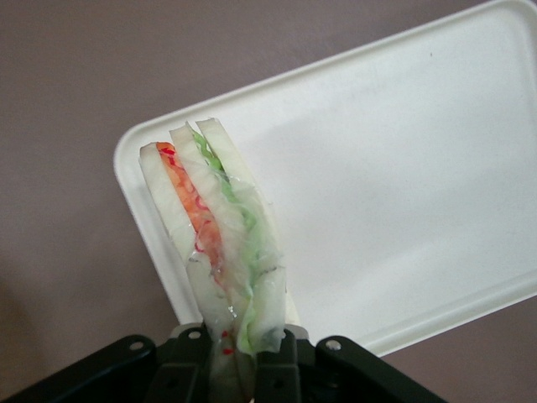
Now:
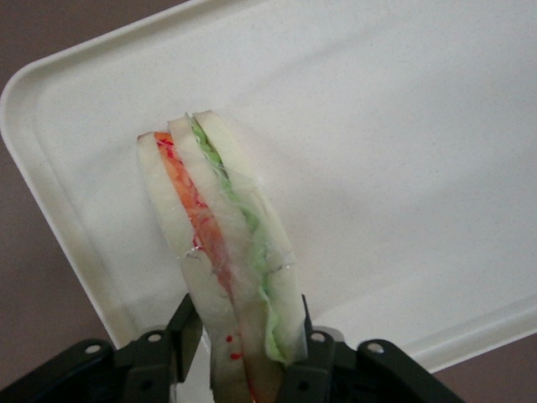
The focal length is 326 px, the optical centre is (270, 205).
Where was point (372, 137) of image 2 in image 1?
[364, 175]
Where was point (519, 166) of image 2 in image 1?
[465, 196]
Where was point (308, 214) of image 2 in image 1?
[318, 227]
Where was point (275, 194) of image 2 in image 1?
[296, 213]
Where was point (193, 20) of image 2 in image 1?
[245, 96]
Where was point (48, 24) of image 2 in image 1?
[150, 98]
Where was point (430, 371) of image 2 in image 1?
[405, 344]
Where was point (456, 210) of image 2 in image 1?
[422, 226]
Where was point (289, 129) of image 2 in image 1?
[307, 169]
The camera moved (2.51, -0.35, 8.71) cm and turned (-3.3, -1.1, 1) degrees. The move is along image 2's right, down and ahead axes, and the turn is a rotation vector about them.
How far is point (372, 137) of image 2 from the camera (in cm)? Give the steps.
In image 1: (364, 175)
Lens distortion: small
Without the rotation = (364, 175) rotated by (3.3, 1.1, -1) degrees = (371, 154)
Shift in y = 154 - 137 = 17 px
Pixels from centre = 154 - 205 = -51 px
Depth = (focal length · move down - pixels from centre · move ahead) / shift = (326 · (-0.35) - (-51) · 8.71) / 17 = (-114.1 - (-444.21)) / 17 = 330.11 / 17 = 19.4 cm
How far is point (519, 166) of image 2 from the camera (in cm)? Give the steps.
In image 1: (465, 196)
Lens distortion: small
Without the rotation = (465, 196) rotated by (3.3, 1.1, -1) degrees = (474, 173)
Shift in x = 474 - 519 = -45 px
Pixels from centre = 474 - 270 = 204 px
Depth = (focal length · move right - pixels from centre · move ahead) / shift = (326 · 2.51 - 204 · 8.71) / (-45) = (818.26 - 1776.84) / (-45) = -958.58 / (-45) = 21.3 cm
